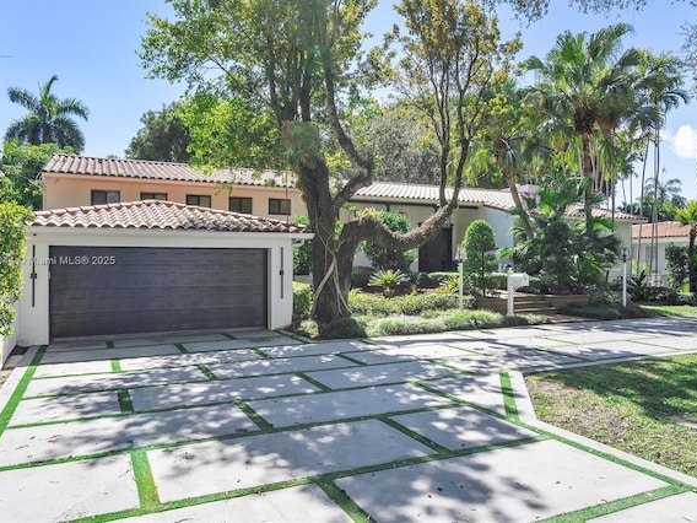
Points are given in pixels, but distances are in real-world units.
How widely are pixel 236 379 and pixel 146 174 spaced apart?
1479 centimetres

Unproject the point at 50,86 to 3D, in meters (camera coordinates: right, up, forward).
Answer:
(-19.54, 11.48, 34.75)

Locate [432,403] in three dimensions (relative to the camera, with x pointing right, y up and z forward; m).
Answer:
(1.01, -1.70, 6.31)

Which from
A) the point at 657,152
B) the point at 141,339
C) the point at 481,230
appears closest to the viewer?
the point at 141,339

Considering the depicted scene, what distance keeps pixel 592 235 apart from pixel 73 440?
1656 cm

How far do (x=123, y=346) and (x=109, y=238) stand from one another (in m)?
2.37

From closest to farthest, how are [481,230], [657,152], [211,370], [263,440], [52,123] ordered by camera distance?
[263,440], [211,370], [481,230], [657,152], [52,123]

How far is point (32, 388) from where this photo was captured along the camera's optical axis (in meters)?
6.98

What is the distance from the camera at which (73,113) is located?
35.1 m

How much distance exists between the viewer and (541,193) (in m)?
17.9

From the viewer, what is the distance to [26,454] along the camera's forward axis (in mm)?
4611

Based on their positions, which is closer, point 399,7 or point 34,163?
point 399,7

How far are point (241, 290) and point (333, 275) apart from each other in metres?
2.24

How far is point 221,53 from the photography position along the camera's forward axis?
11881mm

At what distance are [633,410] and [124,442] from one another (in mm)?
5440

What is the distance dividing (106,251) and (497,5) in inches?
391

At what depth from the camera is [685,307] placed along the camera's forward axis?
18.6 meters

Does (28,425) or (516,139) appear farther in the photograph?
(516,139)

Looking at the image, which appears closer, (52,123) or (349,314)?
(349,314)

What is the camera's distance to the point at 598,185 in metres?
26.5

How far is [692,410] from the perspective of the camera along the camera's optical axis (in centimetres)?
602

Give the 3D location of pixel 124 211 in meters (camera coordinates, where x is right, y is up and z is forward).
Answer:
(-5.25, 1.16, 12.40)

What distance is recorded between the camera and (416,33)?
12.3 m
